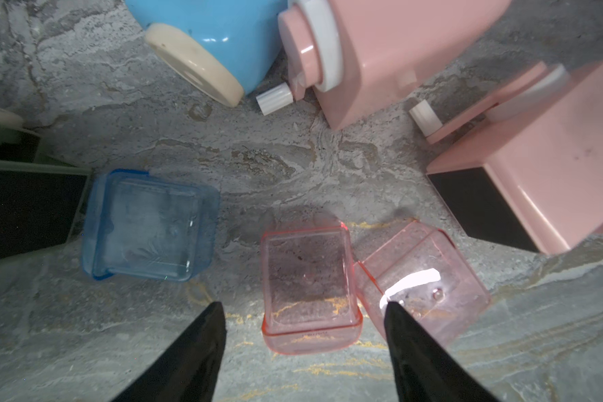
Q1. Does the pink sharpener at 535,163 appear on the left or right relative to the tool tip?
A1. right

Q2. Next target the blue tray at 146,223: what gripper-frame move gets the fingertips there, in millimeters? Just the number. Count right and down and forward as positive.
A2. [-83, -18, 36]

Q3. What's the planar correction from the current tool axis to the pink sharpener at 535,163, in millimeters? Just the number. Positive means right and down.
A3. [97, -53]

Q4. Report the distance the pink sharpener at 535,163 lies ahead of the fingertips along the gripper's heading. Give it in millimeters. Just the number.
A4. 28

